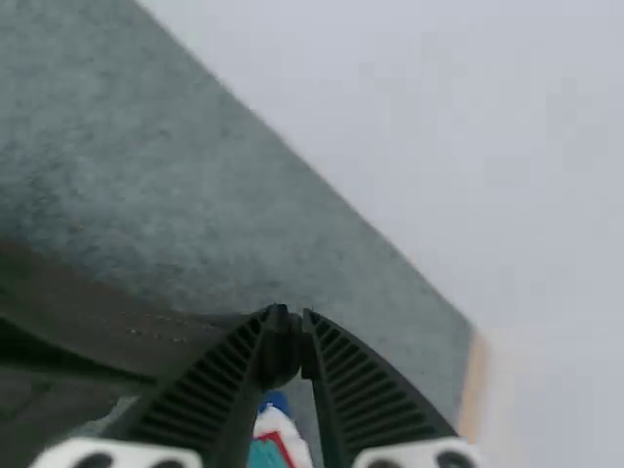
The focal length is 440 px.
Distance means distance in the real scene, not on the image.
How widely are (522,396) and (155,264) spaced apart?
1.583 ft

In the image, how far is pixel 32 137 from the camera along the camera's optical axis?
322mm

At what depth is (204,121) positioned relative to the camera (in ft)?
1.378

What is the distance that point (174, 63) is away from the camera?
41.4cm

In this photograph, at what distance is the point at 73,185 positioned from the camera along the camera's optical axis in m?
0.332

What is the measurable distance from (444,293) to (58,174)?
474 millimetres

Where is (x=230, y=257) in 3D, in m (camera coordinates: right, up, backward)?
(-0.084, -0.021, -0.403)

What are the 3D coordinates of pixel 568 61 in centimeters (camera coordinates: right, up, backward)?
(18.4, 12.9, -32.9)

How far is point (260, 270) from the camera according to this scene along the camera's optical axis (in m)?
0.421

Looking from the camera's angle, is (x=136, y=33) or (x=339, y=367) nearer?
(x=339, y=367)

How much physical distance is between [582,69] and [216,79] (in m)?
0.321

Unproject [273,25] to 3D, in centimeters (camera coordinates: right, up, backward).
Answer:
(-4.3, 18.8, -39.7)

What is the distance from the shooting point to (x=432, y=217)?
508 mm

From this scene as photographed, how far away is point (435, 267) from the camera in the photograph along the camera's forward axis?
0.577 m

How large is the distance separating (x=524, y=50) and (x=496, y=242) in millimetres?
231

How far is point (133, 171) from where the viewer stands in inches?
14.33

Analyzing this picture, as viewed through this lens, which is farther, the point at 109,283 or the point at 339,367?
the point at 109,283

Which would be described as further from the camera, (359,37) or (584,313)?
(584,313)

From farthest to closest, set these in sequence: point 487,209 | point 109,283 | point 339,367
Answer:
point 487,209, point 109,283, point 339,367

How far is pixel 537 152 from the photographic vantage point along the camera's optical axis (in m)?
0.395

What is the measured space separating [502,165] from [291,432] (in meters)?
0.303

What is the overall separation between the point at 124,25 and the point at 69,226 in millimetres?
191

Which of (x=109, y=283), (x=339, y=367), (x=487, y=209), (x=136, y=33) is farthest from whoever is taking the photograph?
(x=487, y=209)
